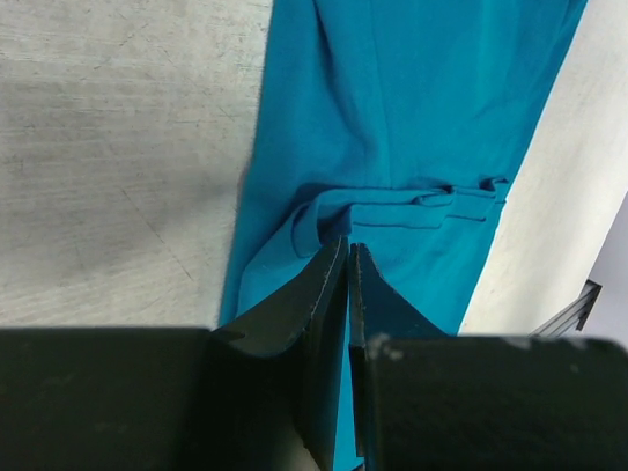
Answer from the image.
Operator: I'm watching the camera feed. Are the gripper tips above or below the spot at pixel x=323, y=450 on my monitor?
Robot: above
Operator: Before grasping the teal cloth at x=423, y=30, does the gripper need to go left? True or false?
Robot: false
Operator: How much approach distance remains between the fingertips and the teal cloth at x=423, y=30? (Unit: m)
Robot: 0.09 meters
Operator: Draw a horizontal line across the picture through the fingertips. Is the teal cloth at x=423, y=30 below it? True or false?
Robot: false
